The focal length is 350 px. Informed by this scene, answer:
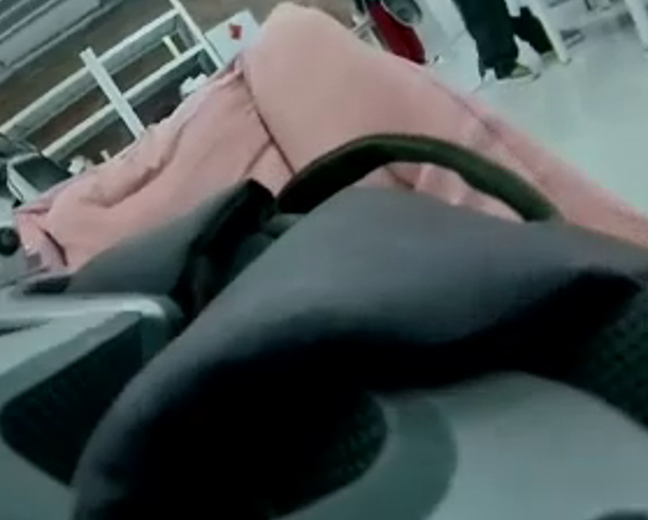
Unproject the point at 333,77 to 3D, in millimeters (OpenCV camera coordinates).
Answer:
(18, -181, 334)

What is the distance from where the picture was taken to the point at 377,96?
310 mm

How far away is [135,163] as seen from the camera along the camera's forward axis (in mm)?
409

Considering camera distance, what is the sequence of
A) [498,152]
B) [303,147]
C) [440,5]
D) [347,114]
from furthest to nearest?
[440,5]
[303,147]
[347,114]
[498,152]

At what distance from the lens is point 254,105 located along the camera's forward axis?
43.0 cm

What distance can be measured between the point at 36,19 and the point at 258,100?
10.992 ft

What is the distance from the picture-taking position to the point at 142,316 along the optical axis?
12.1cm

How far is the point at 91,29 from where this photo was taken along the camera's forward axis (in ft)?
8.22

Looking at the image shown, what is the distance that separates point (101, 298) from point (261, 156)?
33.0cm

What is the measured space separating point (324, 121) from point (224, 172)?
0.14 metres

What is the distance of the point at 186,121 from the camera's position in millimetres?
401

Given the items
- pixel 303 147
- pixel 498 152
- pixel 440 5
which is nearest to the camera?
pixel 498 152

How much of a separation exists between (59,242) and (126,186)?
139 millimetres

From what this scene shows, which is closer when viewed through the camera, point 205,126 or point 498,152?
point 498,152

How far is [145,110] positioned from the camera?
2.88 metres

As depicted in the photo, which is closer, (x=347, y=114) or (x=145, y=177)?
(x=347, y=114)

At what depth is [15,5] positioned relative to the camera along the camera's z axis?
1569 millimetres

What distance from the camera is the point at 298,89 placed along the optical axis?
0.36 metres

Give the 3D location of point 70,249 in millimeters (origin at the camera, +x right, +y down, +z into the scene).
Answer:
(-334, 6, 402)

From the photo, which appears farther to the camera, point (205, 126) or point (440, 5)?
point (440, 5)

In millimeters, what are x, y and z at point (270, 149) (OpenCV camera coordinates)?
(-63, -137, 430)

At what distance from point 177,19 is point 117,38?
2.639 ft

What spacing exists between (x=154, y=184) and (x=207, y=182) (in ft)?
0.24
